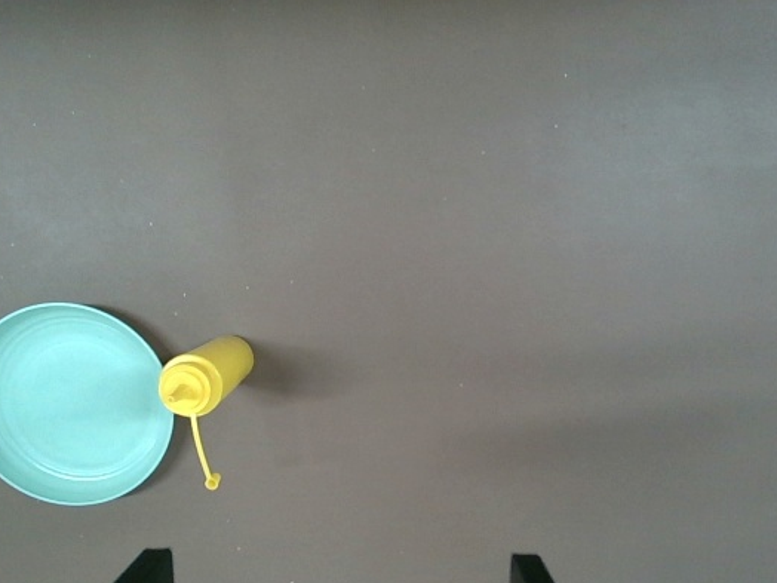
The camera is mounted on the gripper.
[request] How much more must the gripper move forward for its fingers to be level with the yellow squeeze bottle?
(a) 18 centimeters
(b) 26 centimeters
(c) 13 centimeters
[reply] b
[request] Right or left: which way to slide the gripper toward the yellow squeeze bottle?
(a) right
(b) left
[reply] b
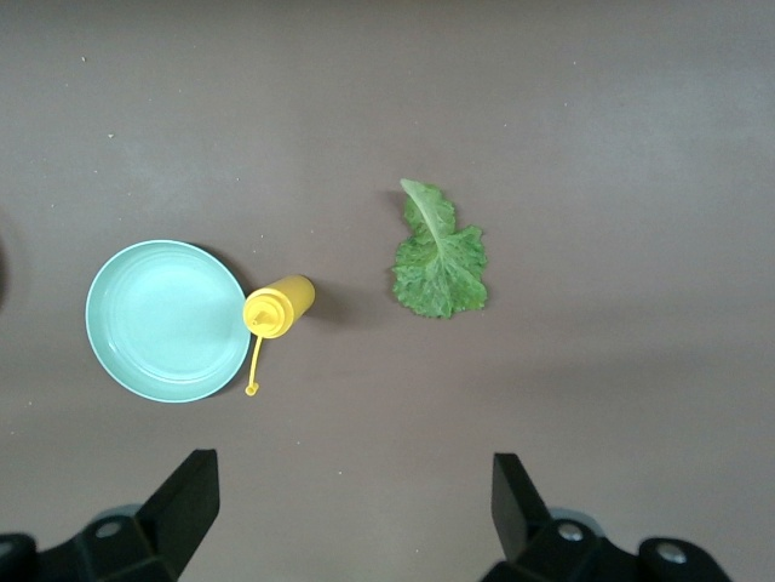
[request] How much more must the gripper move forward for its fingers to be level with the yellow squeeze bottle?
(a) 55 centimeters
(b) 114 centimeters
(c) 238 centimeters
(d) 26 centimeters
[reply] d
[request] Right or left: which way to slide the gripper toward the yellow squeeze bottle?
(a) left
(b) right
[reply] a
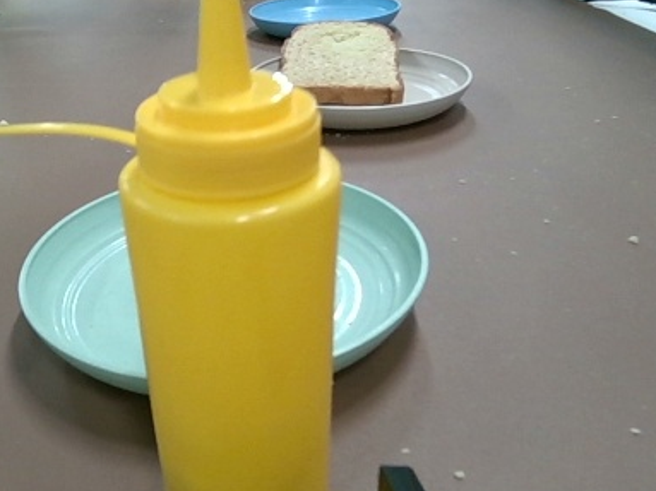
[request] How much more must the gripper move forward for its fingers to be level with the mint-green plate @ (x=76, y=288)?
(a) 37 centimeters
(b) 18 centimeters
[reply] b
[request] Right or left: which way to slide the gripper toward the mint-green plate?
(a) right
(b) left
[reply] b
